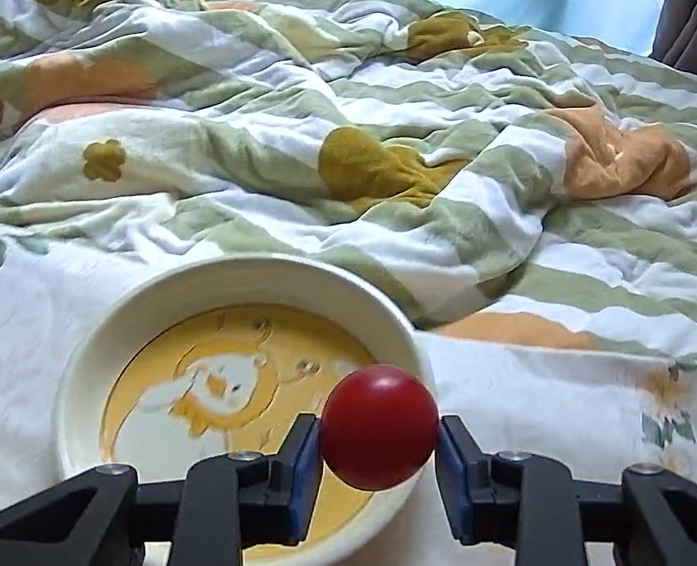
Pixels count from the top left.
checking depth order, the spot at <608, 248> or the spot at <181, 362> nearer the camera? Reply in plain English.
Depth-wise, of the spot at <608, 248> and the spot at <181, 362>, the nearer is the spot at <181, 362>.
checking depth order, the red tomato @ <380, 426> or the bowl @ <79, 380> nearer the camera? Reply in plain English.
Depth-wise, of the red tomato @ <380, 426> and the bowl @ <79, 380>, the nearer is the red tomato.
checking depth order, the spot at <359, 313> or the spot at <122, 160> nearer the camera? Reply in plain English.
Depth-wise, of the spot at <359, 313> and the spot at <122, 160>, the nearer is the spot at <359, 313>.
checking depth order, the spot at <184, 233> or the spot at <1, 375> nearer the camera? Reply in plain English.
Depth-wise, of the spot at <184, 233> and the spot at <1, 375>, the nearer is the spot at <1, 375>.
What distance is the spot at <448, 375> from the camera at (m)? Reply in plain English.
The spot at <448, 375> is at a depth of 0.348 metres.
